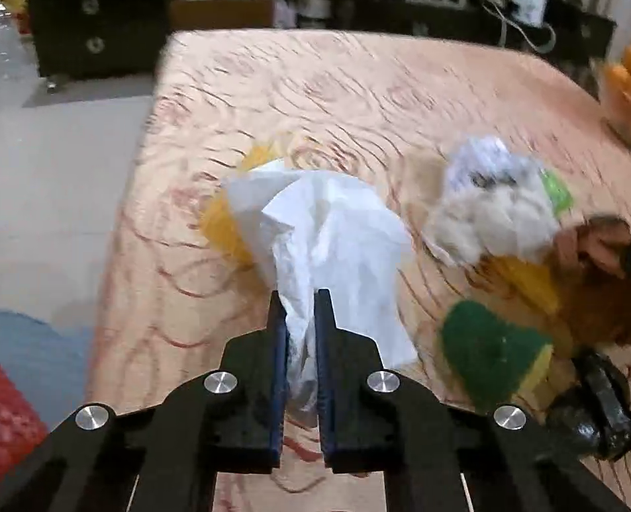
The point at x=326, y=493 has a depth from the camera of 15.6 centimeters.
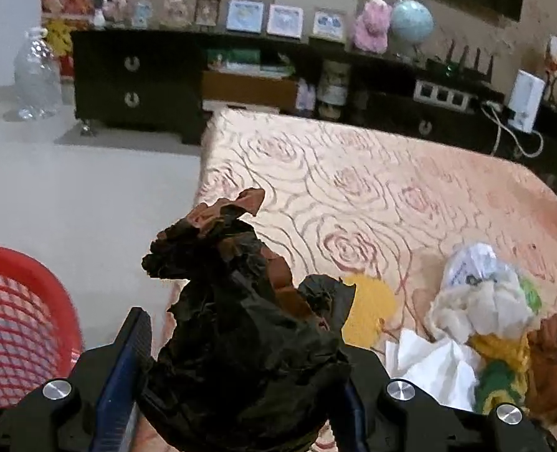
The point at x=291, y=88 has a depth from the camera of 139.0 centimeters.
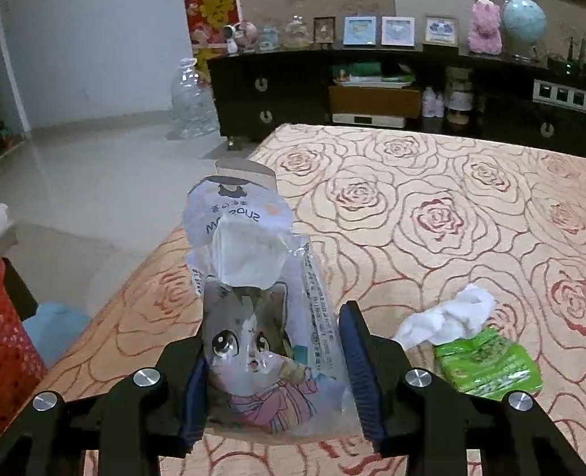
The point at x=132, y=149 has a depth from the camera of 183.8 centimeters.
